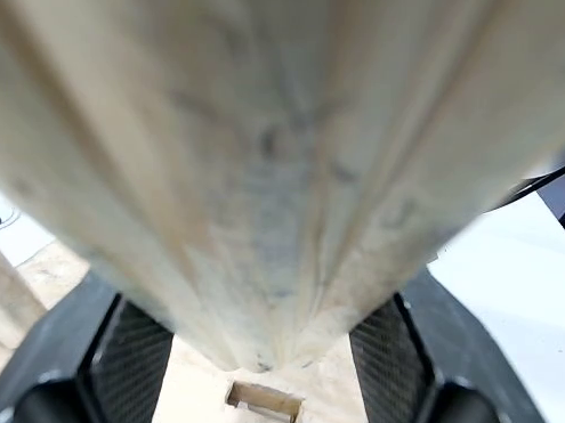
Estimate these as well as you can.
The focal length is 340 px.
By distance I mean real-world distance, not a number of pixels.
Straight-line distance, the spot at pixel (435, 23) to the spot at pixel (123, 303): 63 millimeters.
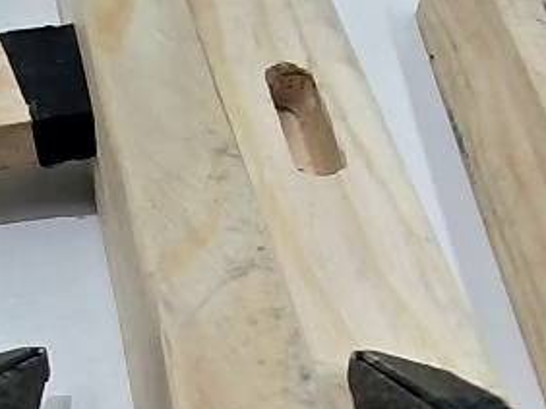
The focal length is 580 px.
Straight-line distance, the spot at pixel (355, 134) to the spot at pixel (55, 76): 65 millimeters.
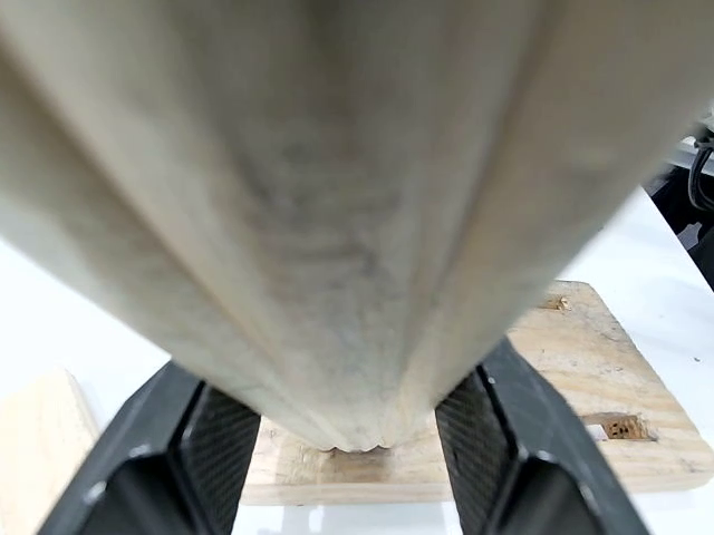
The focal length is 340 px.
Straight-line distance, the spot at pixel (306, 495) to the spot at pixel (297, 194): 109 millimeters.
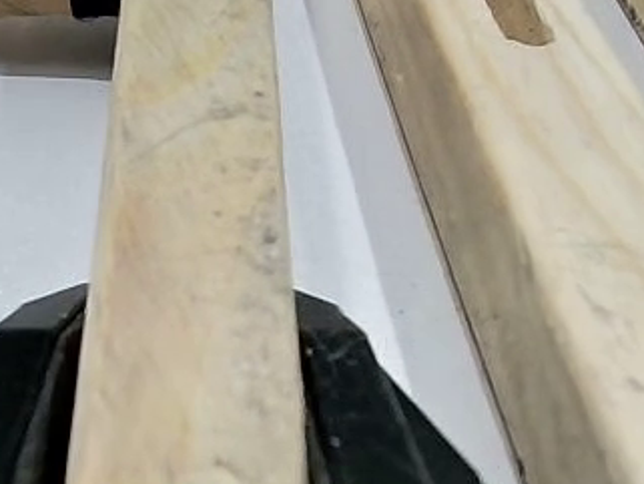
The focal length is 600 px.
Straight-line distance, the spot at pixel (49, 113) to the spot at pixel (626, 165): 102 millimeters.
